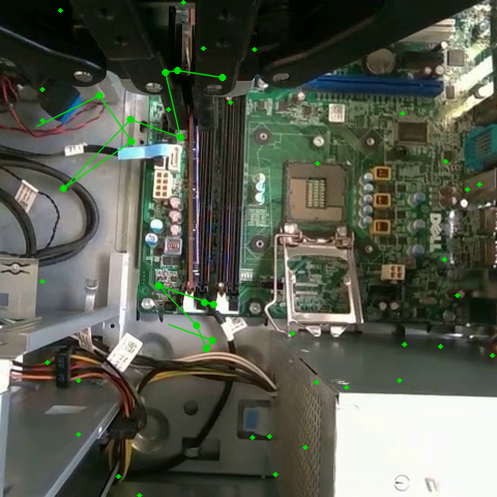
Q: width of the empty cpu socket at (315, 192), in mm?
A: 40 millimetres
